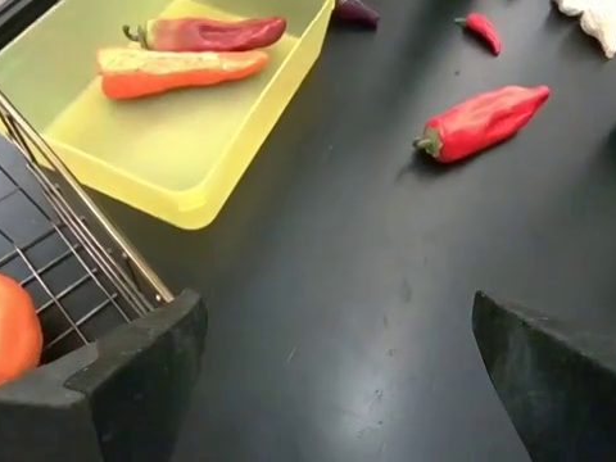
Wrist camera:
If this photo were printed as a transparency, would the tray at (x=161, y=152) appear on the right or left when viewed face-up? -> left
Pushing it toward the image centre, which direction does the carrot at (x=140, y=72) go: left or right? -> right
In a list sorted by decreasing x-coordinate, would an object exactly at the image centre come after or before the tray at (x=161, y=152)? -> before
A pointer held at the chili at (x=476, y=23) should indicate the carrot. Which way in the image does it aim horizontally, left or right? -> left
